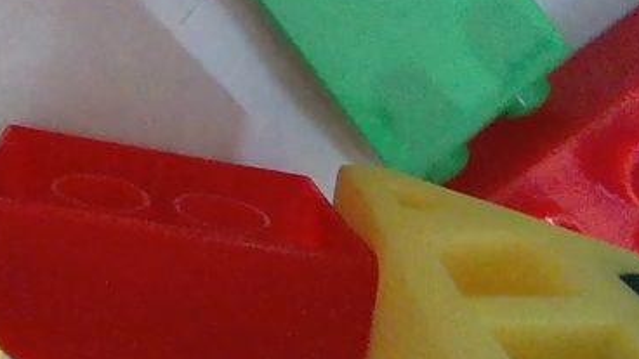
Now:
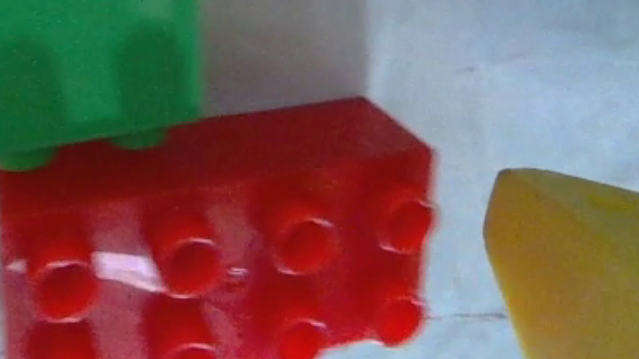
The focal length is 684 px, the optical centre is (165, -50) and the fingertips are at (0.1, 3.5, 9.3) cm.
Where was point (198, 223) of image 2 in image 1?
[636, 138]
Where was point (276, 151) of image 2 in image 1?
out of view
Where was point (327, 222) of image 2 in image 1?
out of view
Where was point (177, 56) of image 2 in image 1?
[519, 15]
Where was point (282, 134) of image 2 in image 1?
out of view
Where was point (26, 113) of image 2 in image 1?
[429, 127]
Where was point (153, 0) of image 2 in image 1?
out of view
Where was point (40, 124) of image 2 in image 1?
[442, 131]
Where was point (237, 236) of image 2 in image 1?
out of view
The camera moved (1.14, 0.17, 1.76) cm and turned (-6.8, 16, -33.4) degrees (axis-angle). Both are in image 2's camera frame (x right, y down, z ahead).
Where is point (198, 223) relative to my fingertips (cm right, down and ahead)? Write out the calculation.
In image 1: (636, 138)
Lens distortion: small
With the camera's turn undone = (636, 138) rotated by (6.8, -16, 33.4) degrees = (265, 185)
Shift in x = 265 − 198 = 67 px
Pixels from centre = 265 − 165 = 100 px
Depth = (focal length × move right − pixels from centre × move ahead) ÷ shift = (684 × 1.14 − 100 × 1.76) ÷ 67 = (779.76 − 176) ÷ 67 = 603.76 ÷ 67 = 9.0 cm
Right of the camera = (x − centre x) × depth ÷ focal length = (198 − 165) × 9.0 ÷ 684 = 0.4 cm
Down from the camera = (y − centre y) × depth ÷ focal length = (223 − (-50)) × 9.0 ÷ 684 = 3.6 cm
From the fingertips = (right, down, depth) − fingertips = (0.4, 3.6, 9.0) − (0.1, 3.5, 9.3) = (0.3, 0.1, -0.3) cm
Would closing now pinch that exact spot? yes
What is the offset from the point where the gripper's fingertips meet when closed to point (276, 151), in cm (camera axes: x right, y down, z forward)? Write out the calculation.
In image 1: out of view, so can't triangulate
Depth ≈ 9.9 cm
Right of the camera = (x − centre x) × depth ÷ focal length = (276 − 165) × 9.9 ÷ 684 = 1.6 cm
Down from the camera = (y − centre y) × depth ÷ focal length = (151 − (-50)) × 9.9 ÷ 684 = 2.9 cm
From the fingertips = (right, down, depth) − fingertips = (1.6, 2.9, 9.9) − (0.1, 3.5, 9.3) = (1.5, -0.6, 0.6) cm
Would closing now pinch that exact spot? maybe
